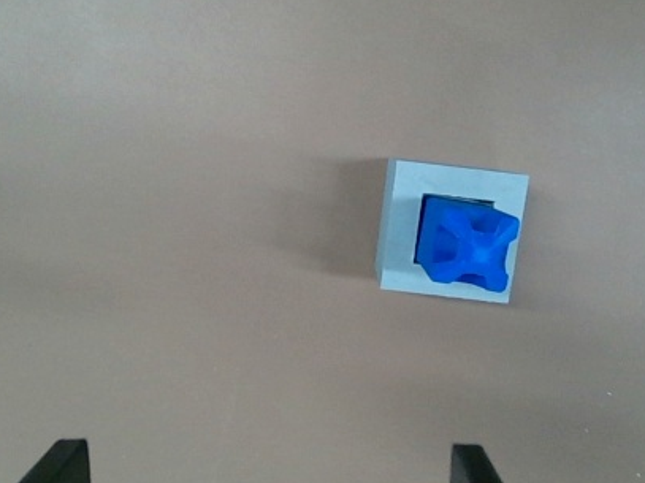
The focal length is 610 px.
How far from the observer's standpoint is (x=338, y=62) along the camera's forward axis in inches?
18.72

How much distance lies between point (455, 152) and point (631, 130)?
14.0cm

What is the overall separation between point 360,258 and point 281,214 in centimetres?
7.4

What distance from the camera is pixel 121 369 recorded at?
51.7 centimetres

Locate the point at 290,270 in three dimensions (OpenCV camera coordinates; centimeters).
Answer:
(-2.6, 2.3, 50.2)

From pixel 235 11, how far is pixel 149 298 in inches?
9.50

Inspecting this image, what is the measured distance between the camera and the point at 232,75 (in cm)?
47.8

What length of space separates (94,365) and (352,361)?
0.219 metres

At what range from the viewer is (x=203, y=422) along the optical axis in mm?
524

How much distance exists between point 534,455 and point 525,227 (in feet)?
0.650

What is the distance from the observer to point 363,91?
47.9 centimetres

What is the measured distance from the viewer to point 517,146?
484 mm

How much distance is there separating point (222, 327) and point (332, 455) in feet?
0.479

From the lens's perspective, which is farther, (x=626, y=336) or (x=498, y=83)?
(x=626, y=336)

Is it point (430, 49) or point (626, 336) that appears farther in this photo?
point (626, 336)

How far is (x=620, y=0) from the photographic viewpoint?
465 millimetres

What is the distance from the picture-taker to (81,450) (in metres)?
0.142

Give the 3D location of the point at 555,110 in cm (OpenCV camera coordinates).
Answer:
(18.3, -10.4, 47.9)

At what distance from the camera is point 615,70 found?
47.3cm

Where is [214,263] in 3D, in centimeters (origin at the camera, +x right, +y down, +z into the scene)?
(-8.8, 1.8, 50.2)
